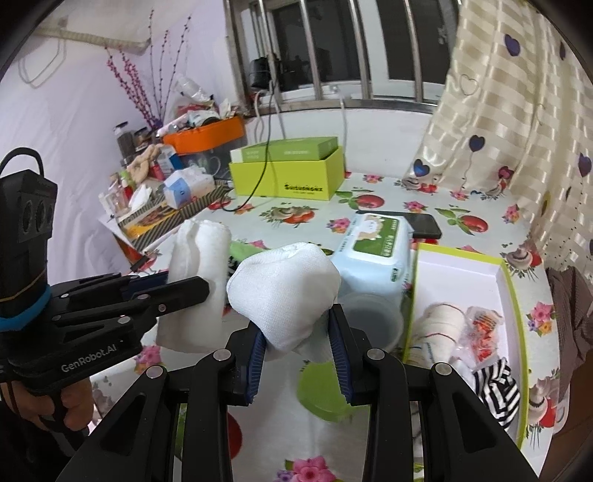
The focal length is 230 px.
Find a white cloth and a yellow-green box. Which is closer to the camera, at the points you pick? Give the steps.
White cloth: at (282, 288), depth ~ 10.3 cm
Yellow-green box: at (301, 180), depth ~ 49.9 cm
Depths: 10.3 < 49.9
Answer: white cloth
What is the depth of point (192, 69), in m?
0.623
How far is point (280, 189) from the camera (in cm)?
53.9
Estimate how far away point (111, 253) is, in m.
0.915
